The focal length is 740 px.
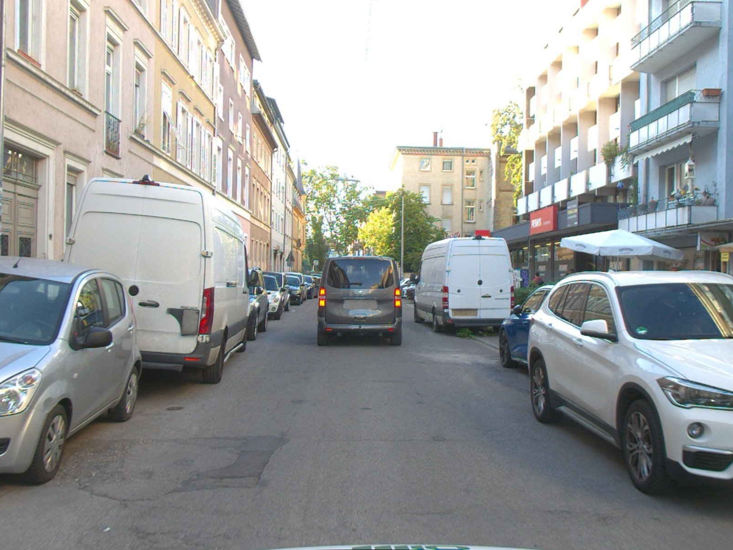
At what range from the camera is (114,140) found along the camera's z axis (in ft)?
62.3

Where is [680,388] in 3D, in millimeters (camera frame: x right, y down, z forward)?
(2223, 768, 5222)

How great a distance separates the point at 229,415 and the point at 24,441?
3245 millimetres

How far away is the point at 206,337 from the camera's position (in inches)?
368

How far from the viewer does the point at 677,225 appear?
2191cm

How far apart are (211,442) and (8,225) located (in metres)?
8.66

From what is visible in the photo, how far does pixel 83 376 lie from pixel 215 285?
11.0 ft

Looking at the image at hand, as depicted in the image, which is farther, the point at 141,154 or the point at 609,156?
the point at 609,156

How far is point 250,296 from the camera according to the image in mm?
14907

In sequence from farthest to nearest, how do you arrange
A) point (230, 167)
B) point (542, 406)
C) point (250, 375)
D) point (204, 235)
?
point (230, 167), point (250, 375), point (204, 235), point (542, 406)

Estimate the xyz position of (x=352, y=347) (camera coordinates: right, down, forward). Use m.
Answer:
(-0.30, 1.44, 15.46)

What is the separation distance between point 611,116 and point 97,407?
1678 inches

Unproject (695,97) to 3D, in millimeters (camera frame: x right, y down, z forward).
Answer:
(9529, -4887, 21333)

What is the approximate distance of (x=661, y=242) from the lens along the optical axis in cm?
2580

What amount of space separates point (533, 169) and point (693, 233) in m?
42.3

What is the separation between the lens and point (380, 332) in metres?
15.3

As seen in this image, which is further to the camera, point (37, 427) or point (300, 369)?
point (300, 369)

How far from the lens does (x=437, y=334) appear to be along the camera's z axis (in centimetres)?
1963

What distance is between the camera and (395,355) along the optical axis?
1408 centimetres

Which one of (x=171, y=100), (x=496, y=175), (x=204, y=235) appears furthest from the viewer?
(x=496, y=175)

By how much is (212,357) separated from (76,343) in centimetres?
333

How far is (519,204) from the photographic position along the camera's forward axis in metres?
66.8

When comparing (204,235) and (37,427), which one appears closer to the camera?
(37,427)
